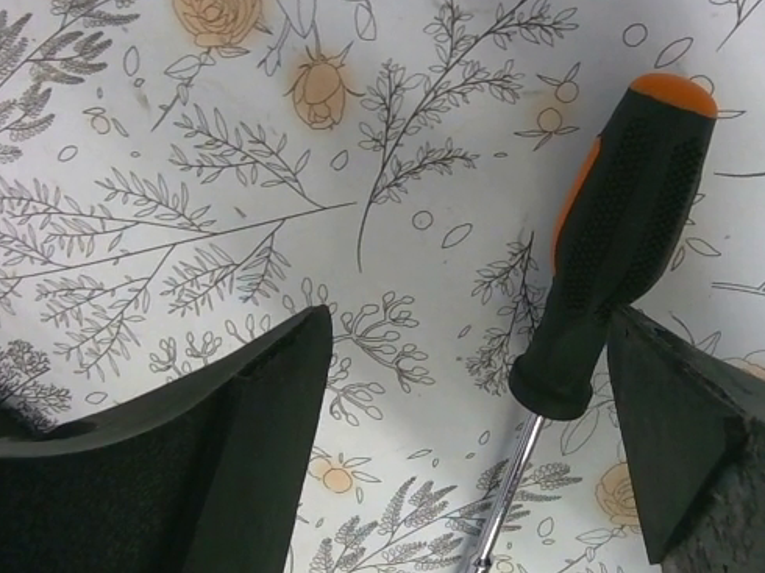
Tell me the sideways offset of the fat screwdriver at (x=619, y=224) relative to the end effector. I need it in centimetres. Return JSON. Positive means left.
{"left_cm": -4}
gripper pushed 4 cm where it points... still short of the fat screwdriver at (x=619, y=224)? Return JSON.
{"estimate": false}
